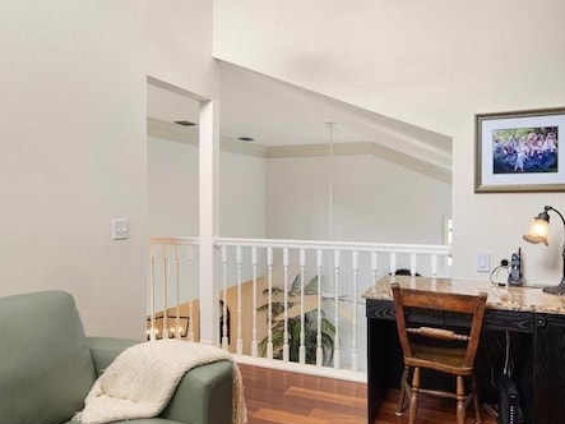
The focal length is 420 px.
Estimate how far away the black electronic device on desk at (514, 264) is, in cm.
255.3
